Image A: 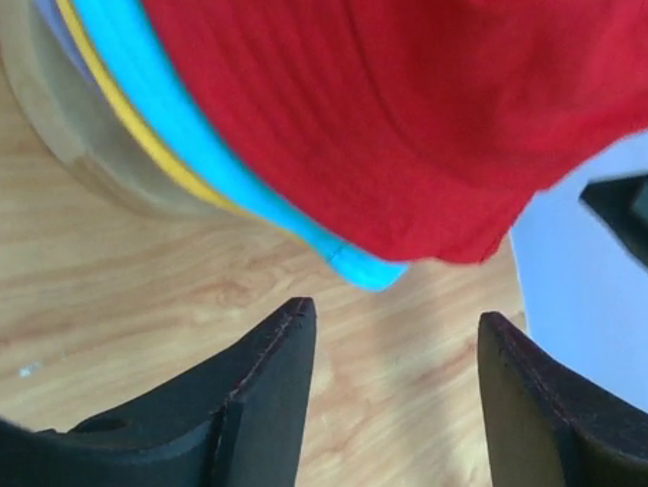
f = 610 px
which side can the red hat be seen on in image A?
right

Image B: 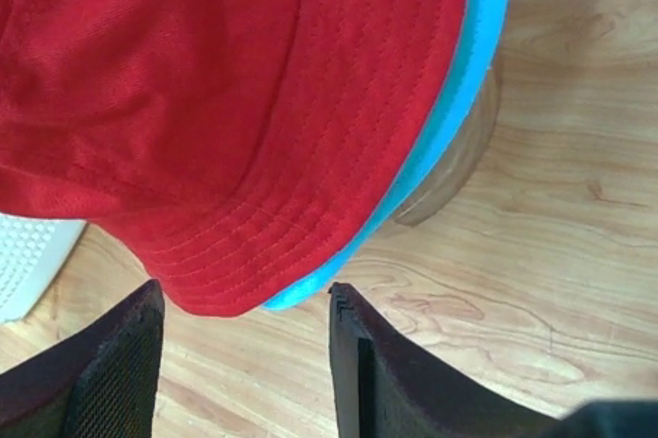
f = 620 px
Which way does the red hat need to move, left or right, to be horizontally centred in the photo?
right

